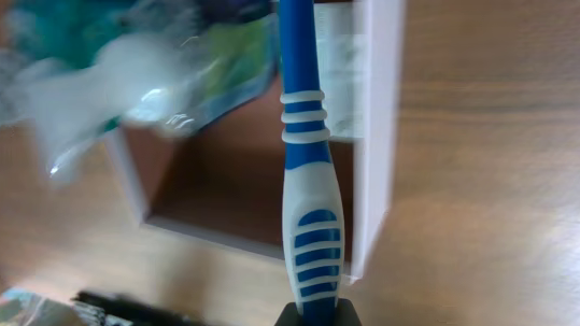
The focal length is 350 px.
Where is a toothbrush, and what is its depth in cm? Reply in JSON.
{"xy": [312, 202], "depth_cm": 7.6}
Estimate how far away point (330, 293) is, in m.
0.08
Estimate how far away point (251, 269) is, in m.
0.42
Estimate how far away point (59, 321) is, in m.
2.39
